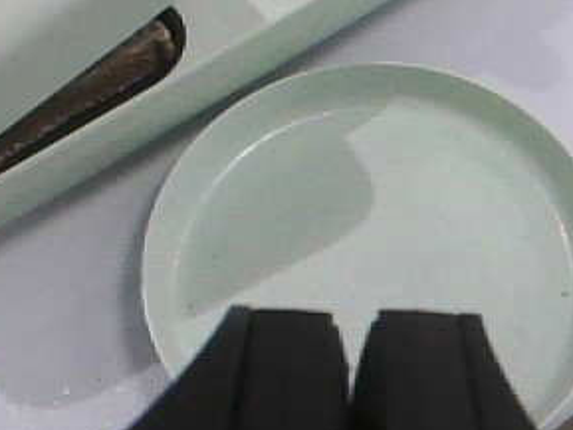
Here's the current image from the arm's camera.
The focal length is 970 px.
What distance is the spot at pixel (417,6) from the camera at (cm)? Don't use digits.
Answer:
forty-seven centimetres
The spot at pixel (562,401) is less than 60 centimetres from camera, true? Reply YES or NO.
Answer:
YES
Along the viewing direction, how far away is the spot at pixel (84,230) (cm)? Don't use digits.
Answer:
forty-two centimetres
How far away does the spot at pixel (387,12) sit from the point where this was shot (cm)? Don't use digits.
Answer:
forty-six centimetres
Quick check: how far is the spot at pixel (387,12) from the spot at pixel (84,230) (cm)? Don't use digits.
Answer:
eighteen centimetres
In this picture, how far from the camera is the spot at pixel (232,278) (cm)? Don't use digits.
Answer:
thirty-nine centimetres
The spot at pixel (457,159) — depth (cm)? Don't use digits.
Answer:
forty-one centimetres
